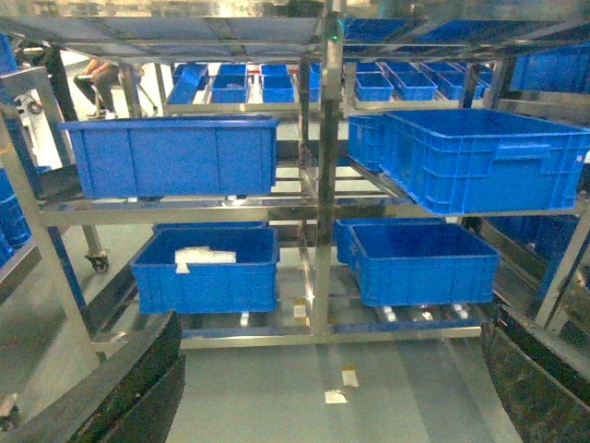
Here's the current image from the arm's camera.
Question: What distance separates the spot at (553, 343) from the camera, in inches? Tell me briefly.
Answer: The spot at (553, 343) sits 3.3 inches from the camera.

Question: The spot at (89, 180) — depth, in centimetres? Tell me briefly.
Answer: Measured from the camera, the spot at (89, 180) is 86.3 centimetres away.

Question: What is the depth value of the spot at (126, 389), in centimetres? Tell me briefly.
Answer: The camera sees the spot at (126, 389) at a depth of 7.6 centimetres.

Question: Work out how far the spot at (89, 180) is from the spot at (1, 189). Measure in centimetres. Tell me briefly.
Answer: distance from the spot at (89, 180) to the spot at (1, 189) is roughly 79.0 centimetres

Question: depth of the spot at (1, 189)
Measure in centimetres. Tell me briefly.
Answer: The camera sees the spot at (1, 189) at a depth of 136.1 centimetres.

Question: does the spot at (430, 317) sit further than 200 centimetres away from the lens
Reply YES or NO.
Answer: NO

